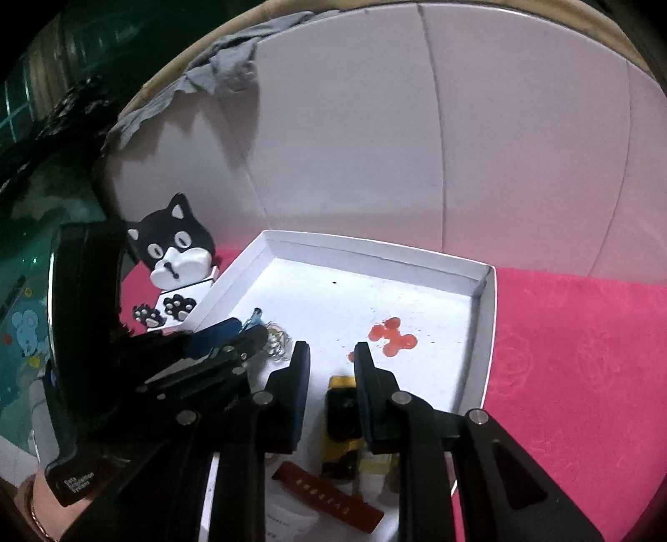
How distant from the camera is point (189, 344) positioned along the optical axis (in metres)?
0.152

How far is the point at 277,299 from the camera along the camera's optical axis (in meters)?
0.268

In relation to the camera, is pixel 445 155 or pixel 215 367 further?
pixel 445 155

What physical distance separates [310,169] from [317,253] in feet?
0.296

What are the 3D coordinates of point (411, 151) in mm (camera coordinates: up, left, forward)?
(107, -65, 185)

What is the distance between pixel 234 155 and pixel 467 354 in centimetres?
29.3

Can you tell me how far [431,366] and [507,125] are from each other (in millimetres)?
200

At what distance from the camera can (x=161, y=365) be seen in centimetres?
13.6

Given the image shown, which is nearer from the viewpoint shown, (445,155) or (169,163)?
(445,155)

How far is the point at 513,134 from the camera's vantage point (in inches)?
5.41

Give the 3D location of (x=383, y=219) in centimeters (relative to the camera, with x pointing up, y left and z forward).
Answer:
(6.1, -5.1, 24.4)

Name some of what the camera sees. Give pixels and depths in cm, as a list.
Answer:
- small black plug adapter (342, 410): 16.0 cm
- box (485, 333): 16.0 cm
- red strip (329, 496): 12.1 cm

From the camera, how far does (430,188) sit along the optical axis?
20.3cm

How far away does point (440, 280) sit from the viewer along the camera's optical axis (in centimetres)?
22.0

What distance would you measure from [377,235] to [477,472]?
0.237 m

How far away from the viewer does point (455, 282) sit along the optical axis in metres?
0.213

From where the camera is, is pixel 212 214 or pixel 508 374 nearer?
pixel 508 374

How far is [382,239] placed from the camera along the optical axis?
26.3 cm
